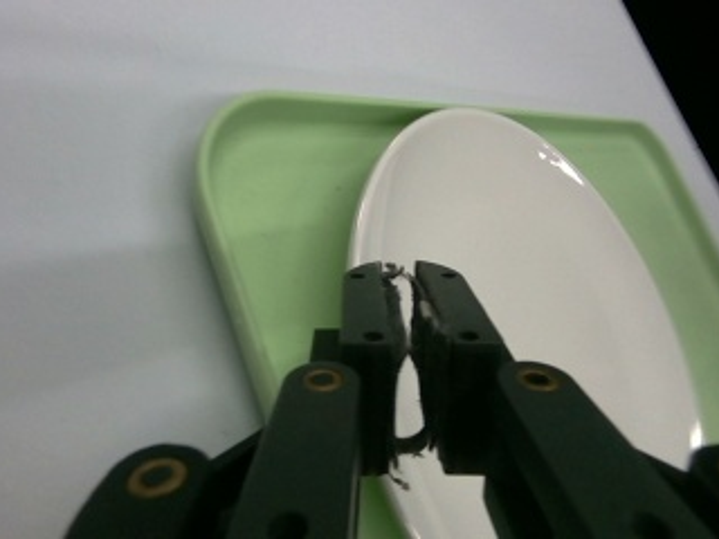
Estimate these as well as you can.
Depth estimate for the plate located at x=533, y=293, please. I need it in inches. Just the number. 8.4
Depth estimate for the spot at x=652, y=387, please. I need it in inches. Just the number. 9.2
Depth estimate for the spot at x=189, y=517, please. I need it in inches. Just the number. 1.9
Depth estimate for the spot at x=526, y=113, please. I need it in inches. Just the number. 10.4
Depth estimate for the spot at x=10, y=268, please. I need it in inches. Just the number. 4.0
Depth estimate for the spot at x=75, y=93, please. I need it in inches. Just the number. 4.9
